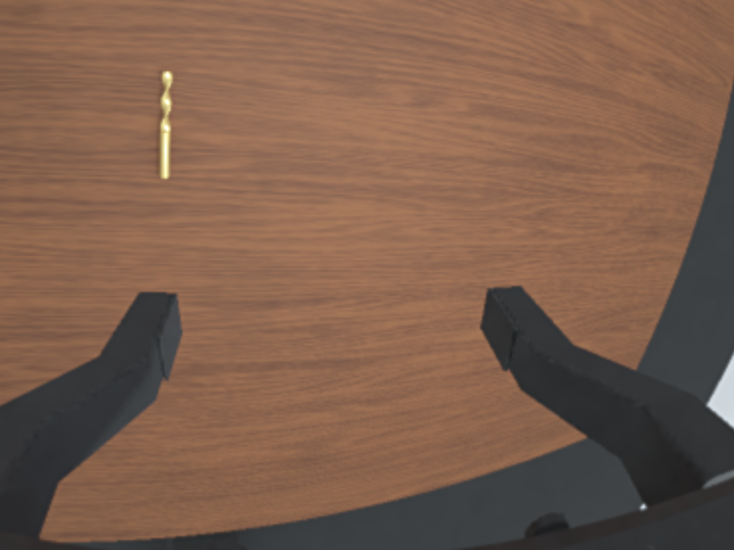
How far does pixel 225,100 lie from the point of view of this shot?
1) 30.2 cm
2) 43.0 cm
1)
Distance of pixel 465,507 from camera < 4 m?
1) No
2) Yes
2)
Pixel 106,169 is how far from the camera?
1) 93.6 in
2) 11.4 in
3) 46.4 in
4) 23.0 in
2)
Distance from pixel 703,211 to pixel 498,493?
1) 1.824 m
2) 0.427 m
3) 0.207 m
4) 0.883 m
1)
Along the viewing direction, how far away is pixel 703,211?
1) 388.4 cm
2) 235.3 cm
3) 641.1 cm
2)
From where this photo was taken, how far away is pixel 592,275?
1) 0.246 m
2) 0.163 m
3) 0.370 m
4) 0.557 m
4)
